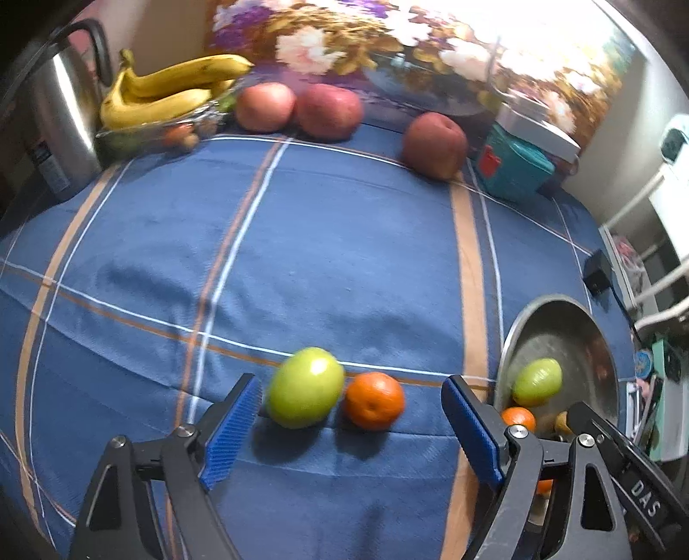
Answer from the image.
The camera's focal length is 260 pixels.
- width across the green apple at 307,386: 37 millimeters
- farther one between the green apple at 307,386 and the smooth oval green fruit at 539,380: the smooth oval green fruit
